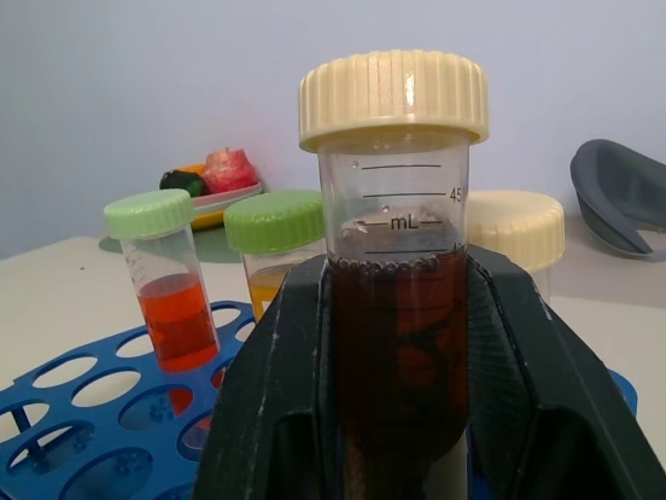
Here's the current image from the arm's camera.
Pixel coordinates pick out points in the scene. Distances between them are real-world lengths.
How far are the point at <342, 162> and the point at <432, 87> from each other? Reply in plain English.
Straight-line distance, the point at <342, 162> to the point at <432, 87>: 19 millimetres.
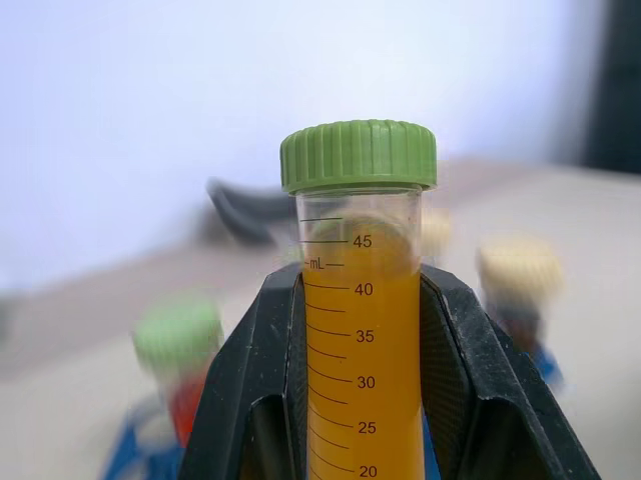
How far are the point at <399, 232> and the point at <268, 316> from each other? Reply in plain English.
Straight-line distance, the point at <399, 232> to the point at <268, 316>: 29 millimetres.
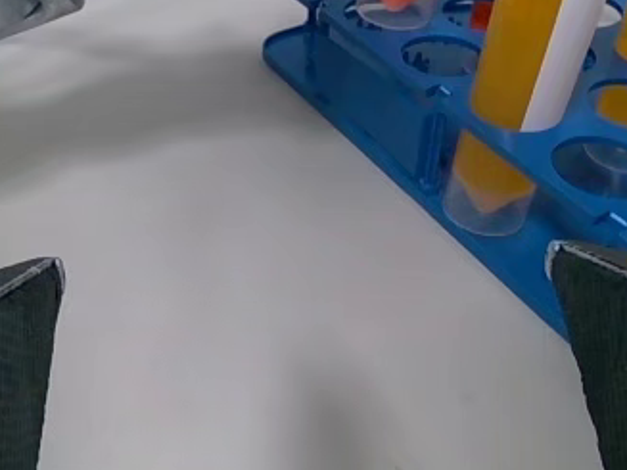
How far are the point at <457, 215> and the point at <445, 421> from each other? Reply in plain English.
Straight-line distance, the point at <457, 215> to the point at <445, 421>: 79 millimetres.
